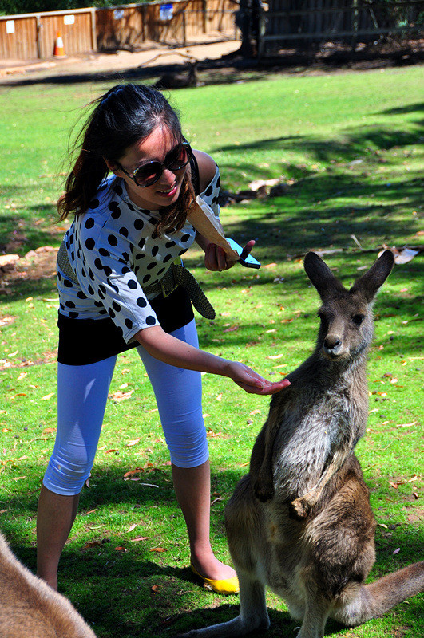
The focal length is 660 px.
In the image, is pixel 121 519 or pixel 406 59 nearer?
pixel 121 519

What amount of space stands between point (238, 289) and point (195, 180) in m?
4.00

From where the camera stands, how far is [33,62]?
95.8 ft

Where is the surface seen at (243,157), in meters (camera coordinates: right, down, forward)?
(0.52, -2.65, 10.84)

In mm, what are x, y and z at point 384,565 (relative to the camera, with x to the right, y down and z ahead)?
(752, 1074, 2889)

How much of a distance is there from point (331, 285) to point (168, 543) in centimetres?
144

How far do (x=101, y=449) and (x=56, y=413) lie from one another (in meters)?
0.63

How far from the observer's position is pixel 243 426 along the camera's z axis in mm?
4102

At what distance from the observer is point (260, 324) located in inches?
220

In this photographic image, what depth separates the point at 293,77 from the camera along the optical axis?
2109cm

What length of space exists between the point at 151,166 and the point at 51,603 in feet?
4.40

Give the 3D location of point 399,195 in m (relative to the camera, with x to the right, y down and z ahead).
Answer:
(2.50, -1.64, 8.82)

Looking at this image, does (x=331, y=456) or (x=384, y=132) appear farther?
(x=384, y=132)

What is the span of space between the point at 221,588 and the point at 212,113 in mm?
14408

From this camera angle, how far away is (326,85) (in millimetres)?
18938

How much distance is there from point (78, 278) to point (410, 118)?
1237cm

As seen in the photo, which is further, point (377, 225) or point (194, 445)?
point (377, 225)

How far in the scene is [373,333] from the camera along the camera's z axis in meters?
2.95

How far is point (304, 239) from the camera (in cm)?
757

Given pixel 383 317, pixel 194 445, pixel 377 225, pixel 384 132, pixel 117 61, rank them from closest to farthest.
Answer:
1. pixel 194 445
2. pixel 383 317
3. pixel 377 225
4. pixel 384 132
5. pixel 117 61

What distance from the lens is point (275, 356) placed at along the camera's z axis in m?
4.93

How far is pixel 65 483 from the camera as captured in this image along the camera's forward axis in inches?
99.6

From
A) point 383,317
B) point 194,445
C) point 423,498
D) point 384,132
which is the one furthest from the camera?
point 384,132
